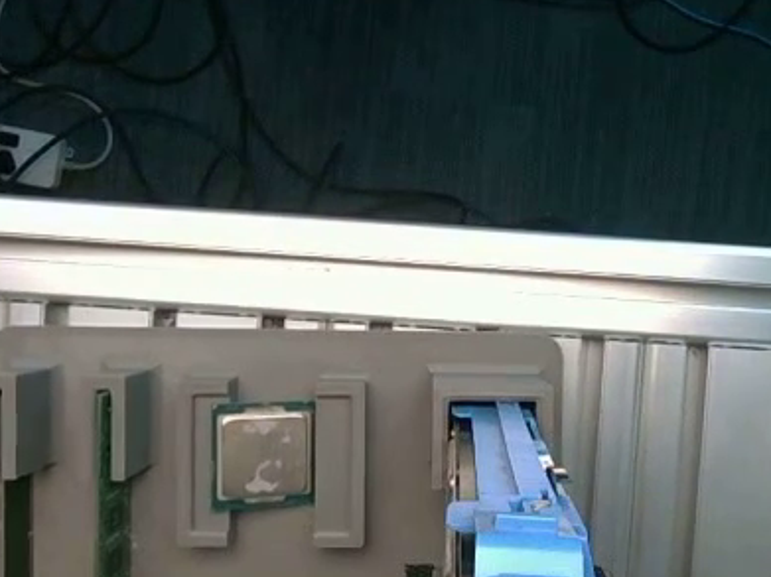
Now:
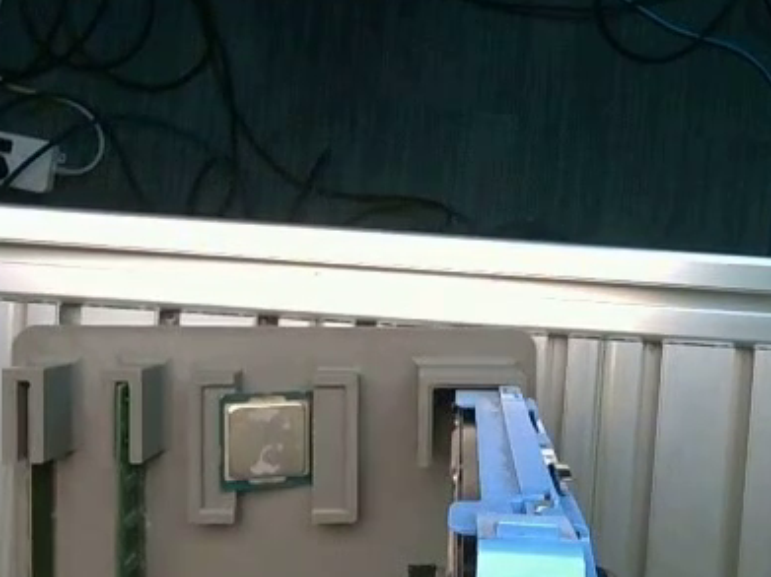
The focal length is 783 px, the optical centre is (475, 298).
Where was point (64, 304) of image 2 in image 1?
[50, 303]
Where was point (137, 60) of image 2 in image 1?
[145, 52]
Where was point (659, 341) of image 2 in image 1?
[704, 344]
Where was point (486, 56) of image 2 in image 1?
[502, 46]
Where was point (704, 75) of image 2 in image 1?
[728, 65]
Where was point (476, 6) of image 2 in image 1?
out of view
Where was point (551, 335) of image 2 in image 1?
[585, 338]
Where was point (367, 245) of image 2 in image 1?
[379, 237]
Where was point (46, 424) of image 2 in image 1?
[19, 436]
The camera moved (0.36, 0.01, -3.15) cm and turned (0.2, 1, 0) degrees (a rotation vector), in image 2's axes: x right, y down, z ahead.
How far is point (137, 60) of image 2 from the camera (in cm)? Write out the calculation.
Match in image 1: (145, 52)
Lens distortion: small
Corrected for the turn = (145, 52) rotated by (-0.2, -1, 0) degrees = (129, 53)
Shift in x = 129 − 137 = -8 px, too small to triangulate
Depth ≈ 112.1 cm
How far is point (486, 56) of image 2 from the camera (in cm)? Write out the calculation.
Match in image 1: (502, 46)
Lens distortion: small
Corrected for the turn = (502, 46) rotated by (-0.2, -1, 0) degrees = (488, 49)
Shift in y = 49 − 56 = -7 px, too small to triangulate
Depth ≈ 114.2 cm
